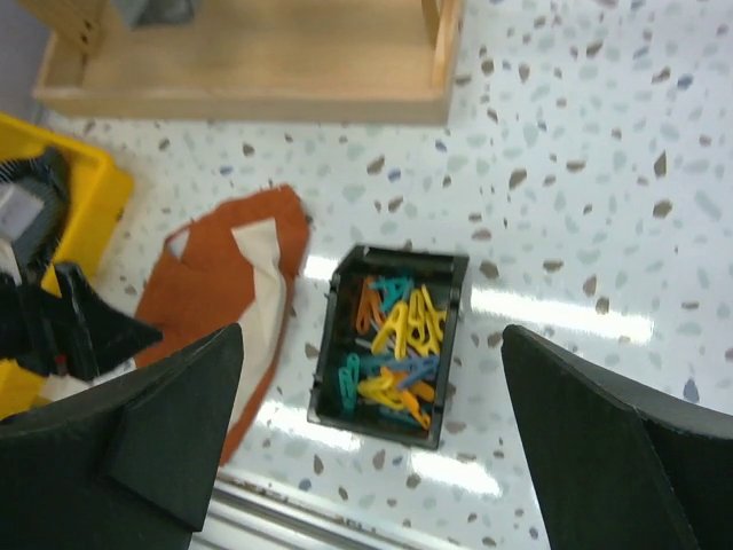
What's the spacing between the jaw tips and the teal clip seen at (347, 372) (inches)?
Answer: 12.0
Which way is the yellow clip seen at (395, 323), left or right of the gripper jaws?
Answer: right
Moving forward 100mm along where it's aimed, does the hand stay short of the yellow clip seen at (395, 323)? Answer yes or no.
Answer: Yes
